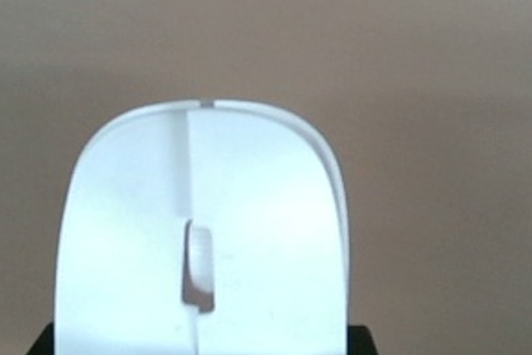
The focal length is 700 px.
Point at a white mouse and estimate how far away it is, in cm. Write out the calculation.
Location: (201, 270)
Edges: (57, 322), (344, 322)
Apparent span = 344 - 57 = 287 px
Physical span ≈ 5.9 cm
Distance = focal length · physical span / apparent span = 700 · 5.9 / 287 = 14.4 cm
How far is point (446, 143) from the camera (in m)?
0.26
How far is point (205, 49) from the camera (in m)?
0.27
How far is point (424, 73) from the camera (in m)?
0.26
